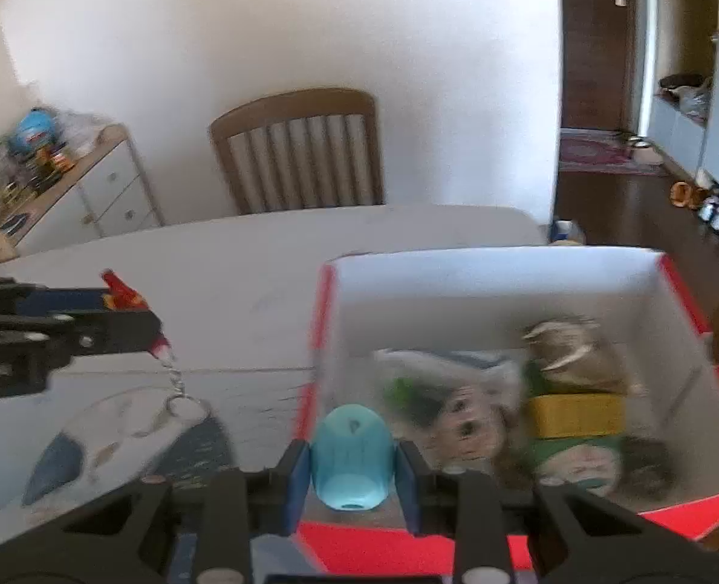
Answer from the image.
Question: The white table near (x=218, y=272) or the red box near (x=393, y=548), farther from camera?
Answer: The white table

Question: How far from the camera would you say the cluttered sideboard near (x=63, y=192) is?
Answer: 0.922 metres

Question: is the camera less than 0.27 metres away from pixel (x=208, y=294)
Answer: Nope

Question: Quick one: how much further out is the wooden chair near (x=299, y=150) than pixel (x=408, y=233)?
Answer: 0.645 metres

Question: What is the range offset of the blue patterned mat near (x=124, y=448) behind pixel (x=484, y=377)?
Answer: 0.066 metres

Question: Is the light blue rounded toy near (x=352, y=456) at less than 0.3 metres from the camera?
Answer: Yep

